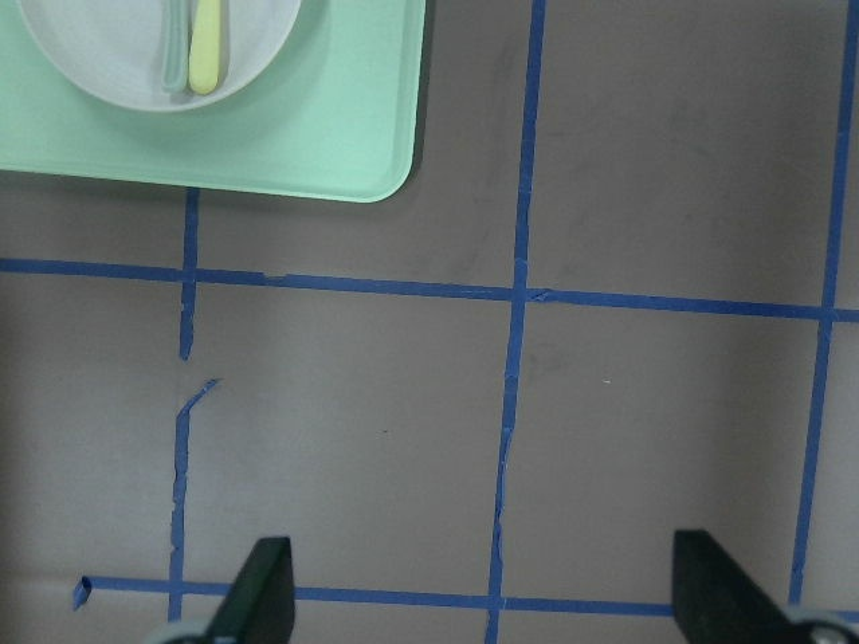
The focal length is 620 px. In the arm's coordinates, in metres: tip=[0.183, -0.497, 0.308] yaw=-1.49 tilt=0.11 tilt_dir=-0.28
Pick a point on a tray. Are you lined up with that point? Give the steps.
Tray: pixel (320, 128)
Where the gripper would land: (437, 399)
Error right in the image ≈ -0.081 m
Error up in the image ≈ 0.202 m
Image right, in the arm's axes = (cos(yaw), sin(yaw)) = (cos(-1.49), sin(-1.49)) = (0.081, -0.997)
Image up, in the arm's axes = (-sin(yaw), cos(yaw)) = (0.997, 0.081)
Move = error right × image right + error up × image up = -0.081 × (0.081, -0.997) + 0.202 × (0.997, 0.081) = (0.195, 0.097) m
Goal = tip + move = (0.183, -0.497) + (0.195, 0.097) = (0.378, -0.400) m
Distance to move = √(0.195² + 0.097²) = 0.218 m
Lined up (within 0.02 m)? 0.218 ≥ 0.02, so no
